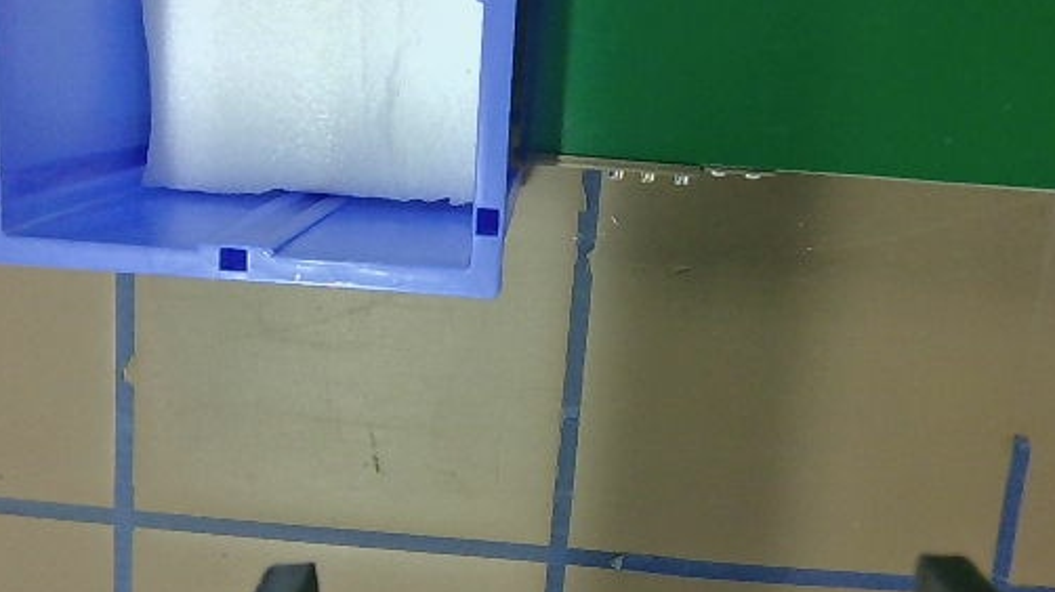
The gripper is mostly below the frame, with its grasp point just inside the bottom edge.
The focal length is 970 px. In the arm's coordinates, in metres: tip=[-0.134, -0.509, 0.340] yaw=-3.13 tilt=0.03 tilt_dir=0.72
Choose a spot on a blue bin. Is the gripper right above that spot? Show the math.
Blue bin: pixel (57, 68)
Going straight down, the gripper lands at: (576, 256)
Gap right in the image ≈ -0.211 m
Gap up in the image ≈ 0.098 m
Image right, in the arm's axes = (cos(yaw), sin(yaw)) = (cos(-3.13), sin(-3.13)) = (-1.000, -0.012)
Image up, in the arm's axes = (-sin(yaw), cos(yaw)) = (0.012, -1.000)
Move = gap right × image right + gap up × image up = -0.211 × (-1.000, -0.012) + 0.098 × (0.012, -1.000) = (0.212, -0.095) m
Target = tip + move = (-0.134, -0.509) + (0.212, -0.095) = (0.078, -0.604) m
Length of the move = √(0.212² + (-0.095)²) = 0.232 m
Lined up (within 0.02 m)? 0.232 ≥ 0.02, so no
